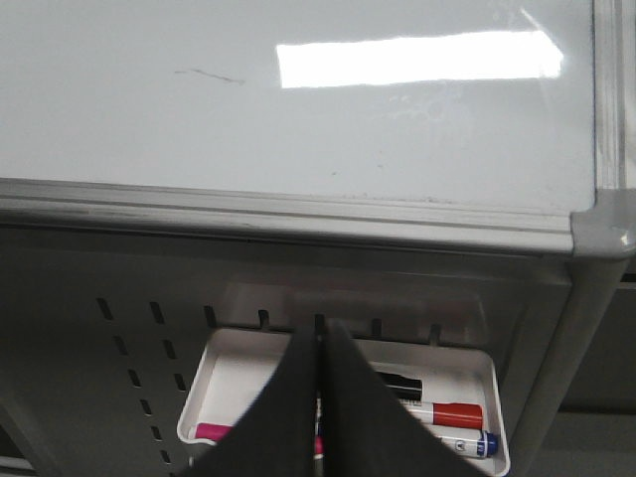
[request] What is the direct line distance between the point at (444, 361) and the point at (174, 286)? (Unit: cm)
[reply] 19.7 cm
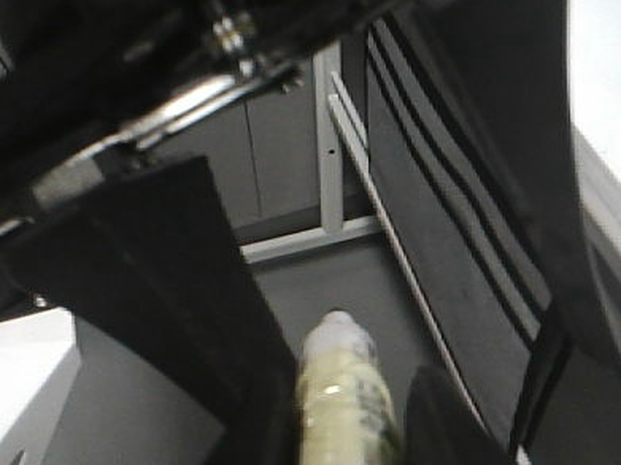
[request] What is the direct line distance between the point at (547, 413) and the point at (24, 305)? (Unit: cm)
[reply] 39.0 cm
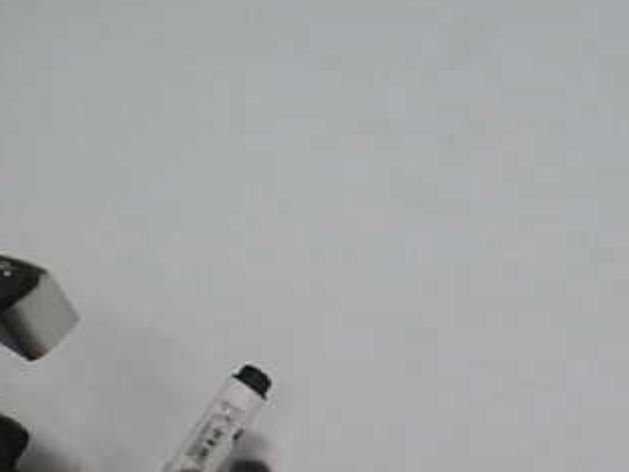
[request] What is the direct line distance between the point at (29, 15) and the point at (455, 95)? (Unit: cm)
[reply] 29.6 cm
